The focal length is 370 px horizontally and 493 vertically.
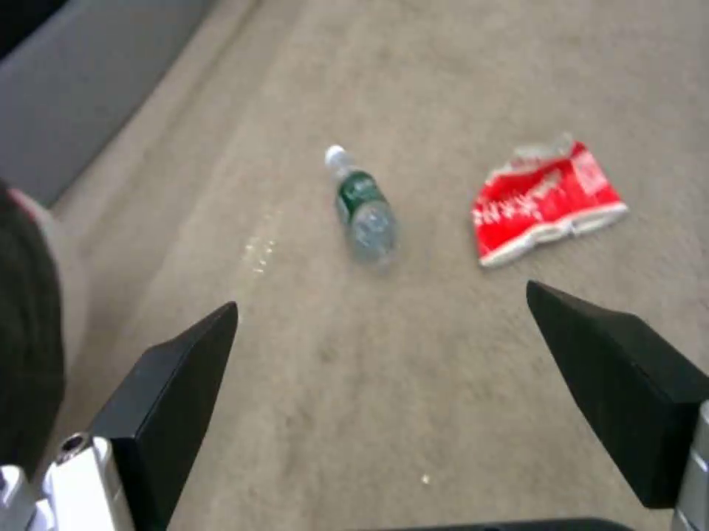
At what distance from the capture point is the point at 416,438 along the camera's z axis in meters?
0.343

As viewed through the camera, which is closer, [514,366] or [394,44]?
[514,366]

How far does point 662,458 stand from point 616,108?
0.528 metres

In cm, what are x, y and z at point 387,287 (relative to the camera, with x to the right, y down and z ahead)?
(3.8, 2.3, 43.2)

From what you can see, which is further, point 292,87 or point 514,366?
point 292,87

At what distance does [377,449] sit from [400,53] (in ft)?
1.770

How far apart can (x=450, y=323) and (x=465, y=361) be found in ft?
0.118

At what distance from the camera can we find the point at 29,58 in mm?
649

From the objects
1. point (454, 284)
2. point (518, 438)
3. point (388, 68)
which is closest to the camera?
point (518, 438)

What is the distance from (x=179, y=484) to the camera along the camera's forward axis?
89mm

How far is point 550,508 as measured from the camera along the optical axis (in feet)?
0.955

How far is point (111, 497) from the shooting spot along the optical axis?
2.70 inches

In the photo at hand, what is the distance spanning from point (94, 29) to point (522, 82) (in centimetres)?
81.8

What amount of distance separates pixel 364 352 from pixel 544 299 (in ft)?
0.954

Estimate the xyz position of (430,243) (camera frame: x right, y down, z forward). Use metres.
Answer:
(0.093, -0.017, 0.449)

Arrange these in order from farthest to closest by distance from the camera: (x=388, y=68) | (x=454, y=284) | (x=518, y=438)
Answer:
1. (x=388, y=68)
2. (x=454, y=284)
3. (x=518, y=438)

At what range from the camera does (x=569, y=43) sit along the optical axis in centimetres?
57.2

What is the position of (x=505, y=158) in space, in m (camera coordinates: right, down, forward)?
(0.201, -0.104, 0.488)

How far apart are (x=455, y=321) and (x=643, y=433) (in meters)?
0.316

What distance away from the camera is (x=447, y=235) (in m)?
0.449

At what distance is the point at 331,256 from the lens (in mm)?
478

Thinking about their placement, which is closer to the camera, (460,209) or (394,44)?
(460,209)

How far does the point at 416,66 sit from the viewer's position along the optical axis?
643 millimetres
